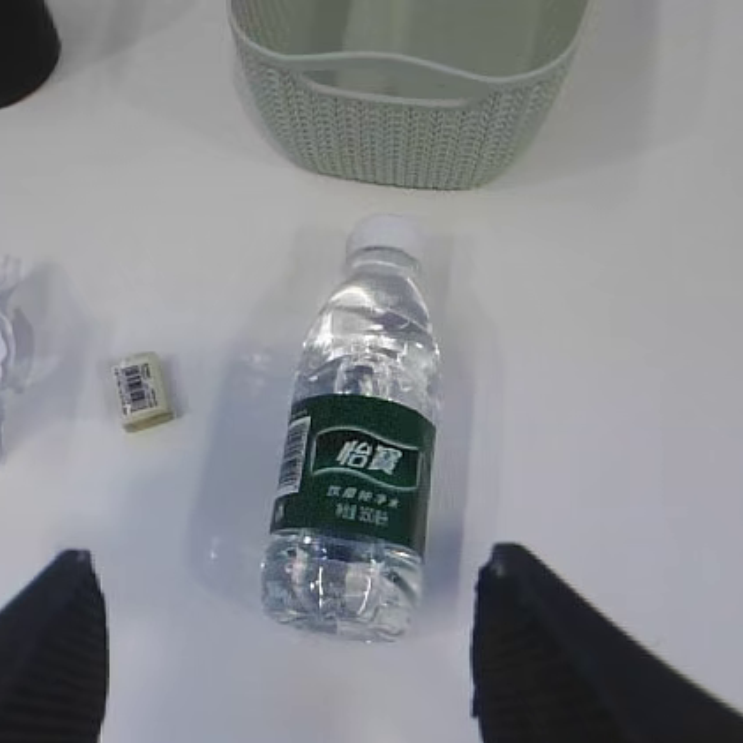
The green woven basket located at (403, 97) — how much sideways and how much up or down to line up in metres? Answer: right by 0.055, up by 0.035
What's the distance from the claw tips to the green label located at (359, 443) in metres? Number only. Answer: 0.201
Quick check: fingertips to the green woven basket located at (403, 97), along the approach axis, how far in metres? Number only. Answer: 0.273
